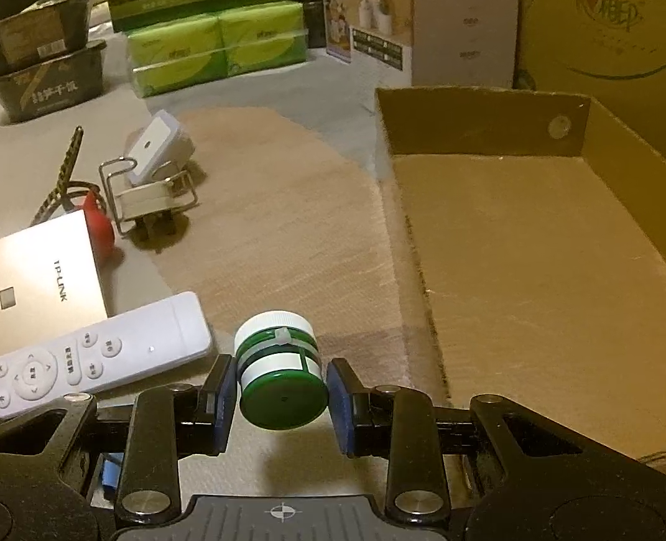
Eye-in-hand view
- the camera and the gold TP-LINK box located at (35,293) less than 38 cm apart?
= Yes
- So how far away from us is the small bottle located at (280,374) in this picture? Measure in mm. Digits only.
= 132
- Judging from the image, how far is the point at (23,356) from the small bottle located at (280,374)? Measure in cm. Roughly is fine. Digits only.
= 17
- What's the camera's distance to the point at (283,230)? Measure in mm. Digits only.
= 322
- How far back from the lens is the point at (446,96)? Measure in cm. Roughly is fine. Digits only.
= 36
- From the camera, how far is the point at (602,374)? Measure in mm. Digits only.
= 217
